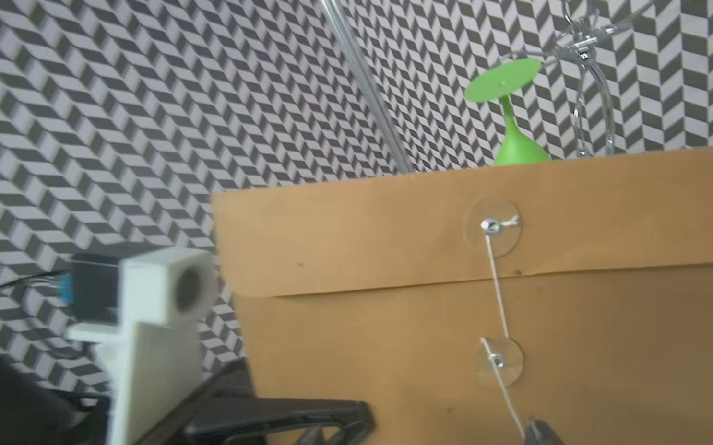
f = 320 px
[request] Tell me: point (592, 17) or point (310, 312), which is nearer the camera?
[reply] point (310, 312)
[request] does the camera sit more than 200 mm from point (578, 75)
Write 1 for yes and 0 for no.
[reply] 1
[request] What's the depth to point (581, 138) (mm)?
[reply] 514 mm
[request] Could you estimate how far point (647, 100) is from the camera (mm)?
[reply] 422 mm
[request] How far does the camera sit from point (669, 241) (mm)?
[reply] 109 mm
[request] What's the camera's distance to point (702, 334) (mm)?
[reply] 114 mm
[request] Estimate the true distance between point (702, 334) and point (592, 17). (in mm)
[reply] 480 mm
